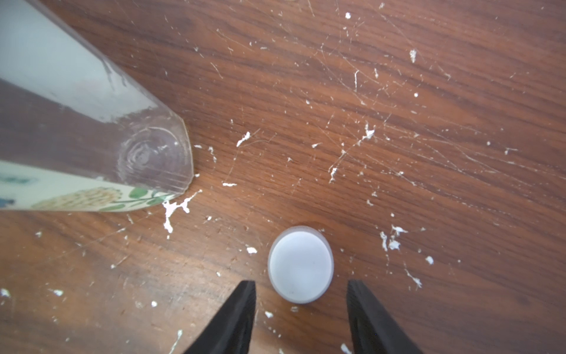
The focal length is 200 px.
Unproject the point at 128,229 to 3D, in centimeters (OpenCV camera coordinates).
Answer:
(-11.3, 3.3, 13.6)

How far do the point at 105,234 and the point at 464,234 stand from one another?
0.804 ft

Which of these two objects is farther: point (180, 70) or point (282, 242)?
point (180, 70)

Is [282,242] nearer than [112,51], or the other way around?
[282,242]

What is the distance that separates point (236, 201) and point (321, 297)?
82 mm

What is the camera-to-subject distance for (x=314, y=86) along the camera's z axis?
0.156 meters

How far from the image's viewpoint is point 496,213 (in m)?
0.137

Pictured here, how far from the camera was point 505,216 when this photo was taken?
0.447 feet

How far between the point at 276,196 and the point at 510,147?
0.175 meters

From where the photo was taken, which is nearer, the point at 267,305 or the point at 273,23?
the point at 267,305

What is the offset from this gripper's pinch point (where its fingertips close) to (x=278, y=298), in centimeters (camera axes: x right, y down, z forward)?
(-1.0, 2.2, 3.2)

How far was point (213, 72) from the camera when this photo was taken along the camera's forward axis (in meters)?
0.158

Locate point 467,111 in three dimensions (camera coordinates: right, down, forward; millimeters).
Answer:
(134, -48, 152)

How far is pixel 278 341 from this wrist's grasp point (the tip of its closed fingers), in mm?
53

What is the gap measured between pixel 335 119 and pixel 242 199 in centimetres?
8.8

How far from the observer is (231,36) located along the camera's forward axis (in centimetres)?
16.5

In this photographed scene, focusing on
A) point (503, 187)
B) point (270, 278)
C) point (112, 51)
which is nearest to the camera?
point (270, 278)

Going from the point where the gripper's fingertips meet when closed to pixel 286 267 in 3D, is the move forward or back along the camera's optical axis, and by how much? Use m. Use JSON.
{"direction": "forward", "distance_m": 0.023}

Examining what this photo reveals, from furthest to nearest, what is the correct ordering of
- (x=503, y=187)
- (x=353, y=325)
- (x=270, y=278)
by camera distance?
(x=503, y=187)
(x=270, y=278)
(x=353, y=325)

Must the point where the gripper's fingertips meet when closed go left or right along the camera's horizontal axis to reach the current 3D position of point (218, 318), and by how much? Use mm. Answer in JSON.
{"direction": "left", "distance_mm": 26}

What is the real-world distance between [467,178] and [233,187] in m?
0.167

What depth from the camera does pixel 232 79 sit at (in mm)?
157

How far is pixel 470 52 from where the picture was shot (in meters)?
0.162

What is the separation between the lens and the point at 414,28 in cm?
16.6

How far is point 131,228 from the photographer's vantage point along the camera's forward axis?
136 mm

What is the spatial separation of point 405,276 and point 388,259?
1.4 centimetres

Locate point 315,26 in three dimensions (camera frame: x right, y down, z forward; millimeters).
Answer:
(19, -119, 166)
